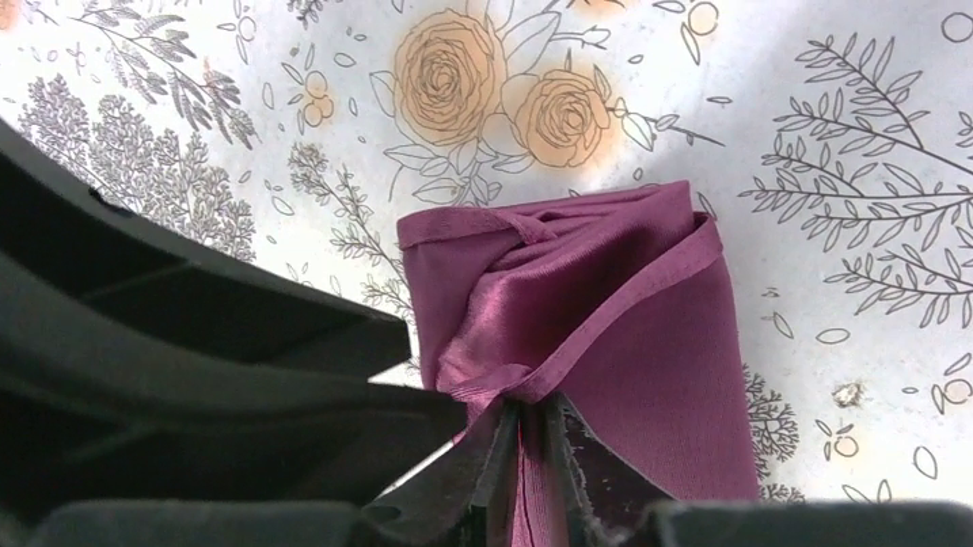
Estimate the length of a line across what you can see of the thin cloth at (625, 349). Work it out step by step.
Real span ≈ 8.6 cm
Edge pixels: (422, 376), (736, 335)
Apparent span = √((736 − 422)² + (376 − 335)²) = 317 px
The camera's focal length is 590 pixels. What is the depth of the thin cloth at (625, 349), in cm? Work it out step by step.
Depth = focal length × real span ÷ apparent span = 590 × 8.6 ÷ 317 = 16.0 cm
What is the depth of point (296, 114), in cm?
20.4
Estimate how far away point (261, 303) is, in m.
0.133
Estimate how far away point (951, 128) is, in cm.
13.1
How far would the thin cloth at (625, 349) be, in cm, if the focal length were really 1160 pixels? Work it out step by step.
Depth = focal length × real span ÷ apparent span = 1160 × 8.6 ÷ 317 = 31.5 cm
